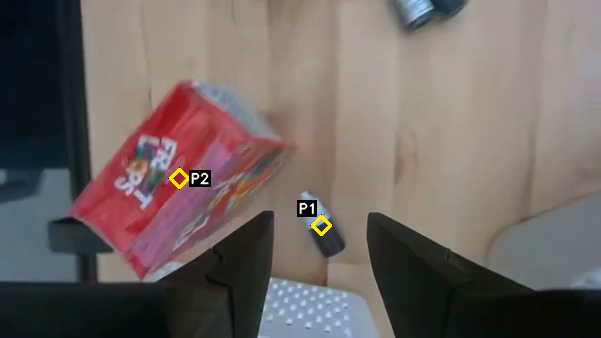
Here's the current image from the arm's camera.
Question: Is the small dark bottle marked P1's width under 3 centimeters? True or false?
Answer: True.

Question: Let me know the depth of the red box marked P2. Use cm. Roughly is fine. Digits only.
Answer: 11

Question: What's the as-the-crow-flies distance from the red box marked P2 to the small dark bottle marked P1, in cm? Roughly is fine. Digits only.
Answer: 12

